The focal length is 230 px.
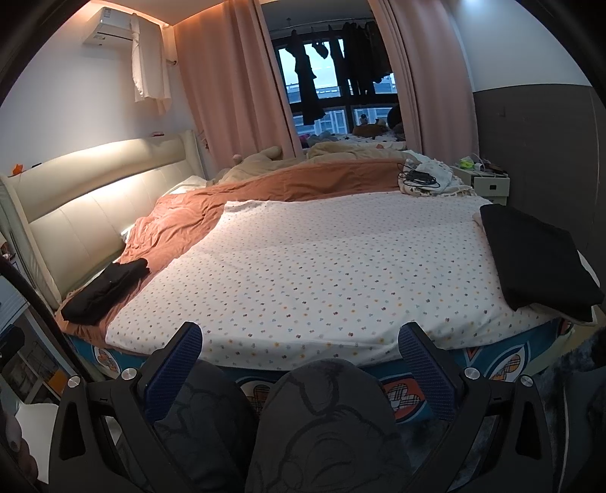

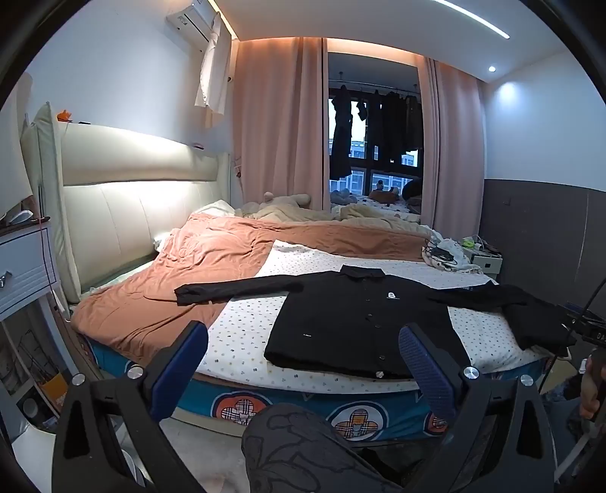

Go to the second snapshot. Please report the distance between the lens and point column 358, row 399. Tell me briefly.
That's 0.41 meters.
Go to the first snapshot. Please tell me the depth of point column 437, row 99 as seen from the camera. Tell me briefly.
Looks like 1.21 meters.
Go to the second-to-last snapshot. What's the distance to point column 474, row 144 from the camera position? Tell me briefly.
It's roughly 1.31 meters from the lens.
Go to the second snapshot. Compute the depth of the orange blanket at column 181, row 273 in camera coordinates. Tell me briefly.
Looks like 0.84 meters.
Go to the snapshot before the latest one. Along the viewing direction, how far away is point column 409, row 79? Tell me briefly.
Close to 1.16 meters.
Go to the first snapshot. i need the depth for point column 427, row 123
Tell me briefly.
1.32 meters, roughly.
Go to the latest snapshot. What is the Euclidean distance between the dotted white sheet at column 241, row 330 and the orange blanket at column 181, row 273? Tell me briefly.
About 0.48 meters apart.
